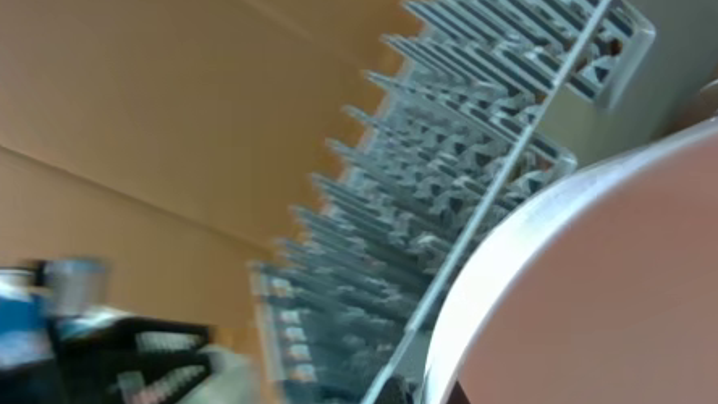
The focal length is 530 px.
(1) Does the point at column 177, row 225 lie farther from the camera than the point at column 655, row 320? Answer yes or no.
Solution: yes
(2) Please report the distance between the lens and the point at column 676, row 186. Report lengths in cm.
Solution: about 10.6 centimeters
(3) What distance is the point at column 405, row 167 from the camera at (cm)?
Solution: about 66.6 centimeters
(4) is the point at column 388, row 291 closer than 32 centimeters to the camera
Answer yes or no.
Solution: no
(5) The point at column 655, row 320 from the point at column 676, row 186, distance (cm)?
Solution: about 3.6 centimeters
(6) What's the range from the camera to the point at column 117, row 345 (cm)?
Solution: about 37.4 centimeters
